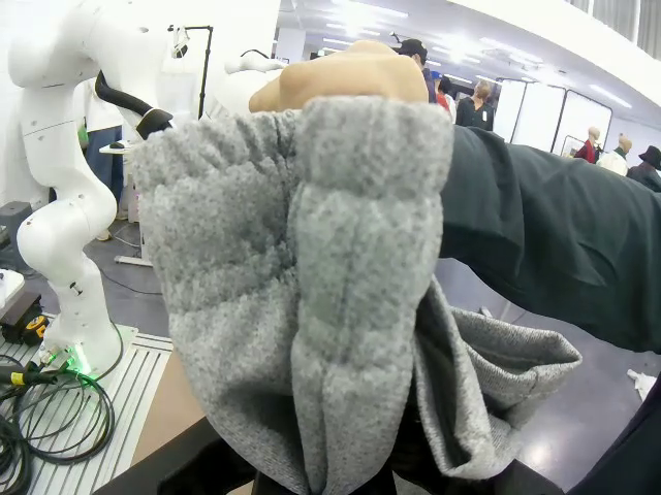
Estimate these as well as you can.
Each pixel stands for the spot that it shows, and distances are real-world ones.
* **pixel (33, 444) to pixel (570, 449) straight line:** 2.205 m
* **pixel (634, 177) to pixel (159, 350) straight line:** 3.710 m
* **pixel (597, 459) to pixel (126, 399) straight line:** 2.163 m
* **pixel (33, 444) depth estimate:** 0.483 m
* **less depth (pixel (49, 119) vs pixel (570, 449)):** pixel (49, 119)
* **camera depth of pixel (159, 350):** 0.822 m
